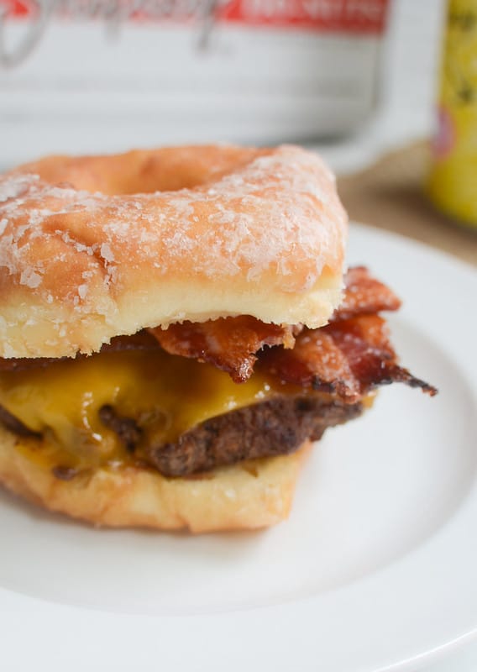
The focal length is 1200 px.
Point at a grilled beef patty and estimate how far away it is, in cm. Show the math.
Position in the image: (241, 433)
Opposite edges: (130, 448), (362, 411)
Size in the image = sqrt((362 - 130)**2 + (448 - 411)**2) = 235 px
Real size ~ 5.4 cm
Depth = focal length * real size / size in the image = 1200 * 5.4 / 235 = 27.6 cm
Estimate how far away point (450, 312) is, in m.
0.350
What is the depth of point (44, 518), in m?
0.280
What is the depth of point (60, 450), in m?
0.277
